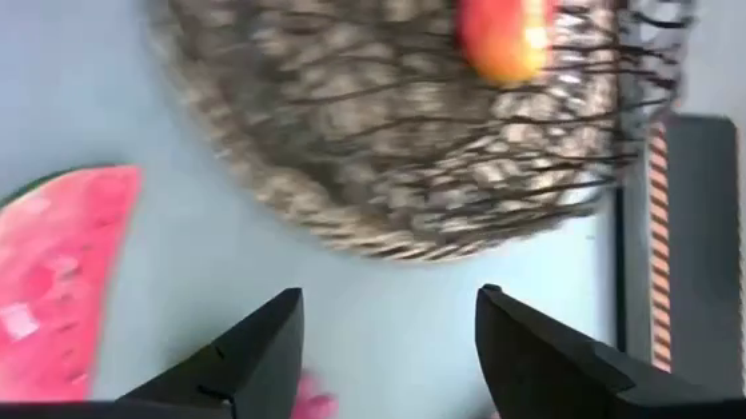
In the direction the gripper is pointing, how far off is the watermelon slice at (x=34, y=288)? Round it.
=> About 10 cm.
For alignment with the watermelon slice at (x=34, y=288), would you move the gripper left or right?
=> Left.
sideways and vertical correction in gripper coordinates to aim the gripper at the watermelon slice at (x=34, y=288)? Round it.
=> 18 cm left, 5 cm down.
